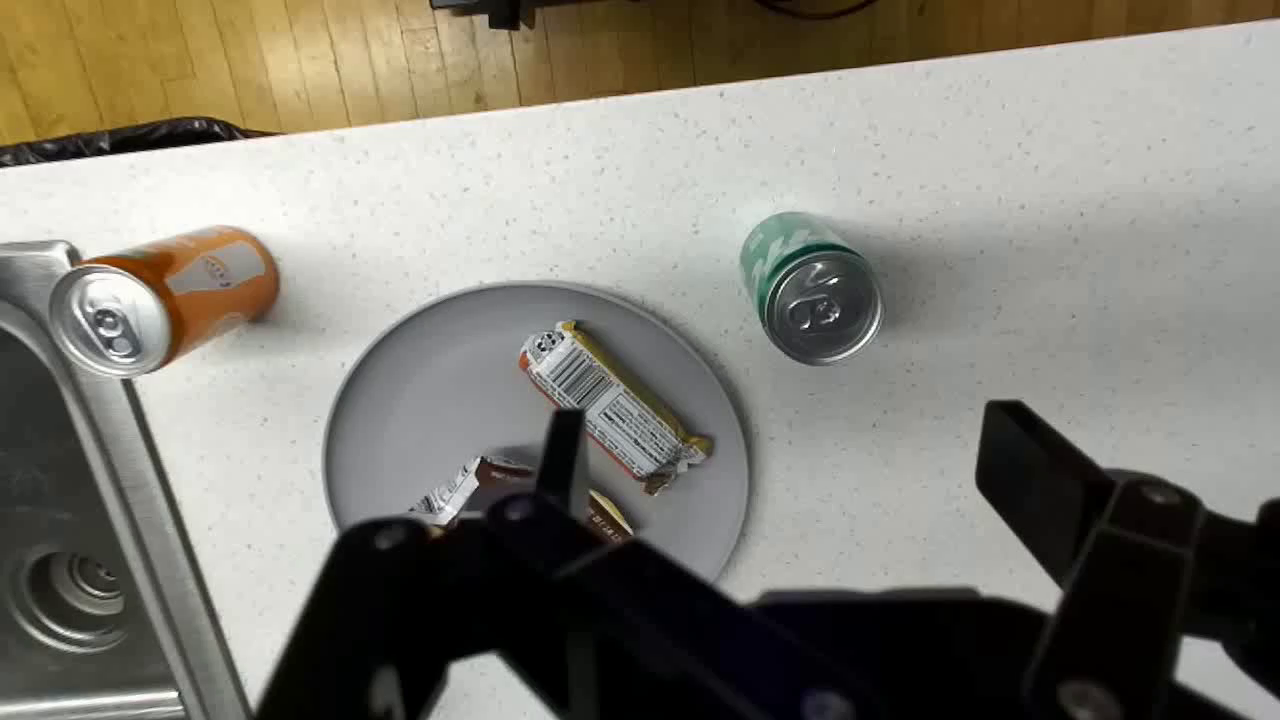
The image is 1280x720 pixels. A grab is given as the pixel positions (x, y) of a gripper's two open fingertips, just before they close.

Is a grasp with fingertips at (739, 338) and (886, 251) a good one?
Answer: Yes

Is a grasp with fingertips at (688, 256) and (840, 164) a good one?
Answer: No

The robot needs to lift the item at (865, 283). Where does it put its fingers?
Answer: [[749, 342], [872, 237]]

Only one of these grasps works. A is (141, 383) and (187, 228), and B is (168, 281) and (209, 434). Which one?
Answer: A

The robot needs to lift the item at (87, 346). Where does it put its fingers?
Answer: [[108, 231], [196, 372]]

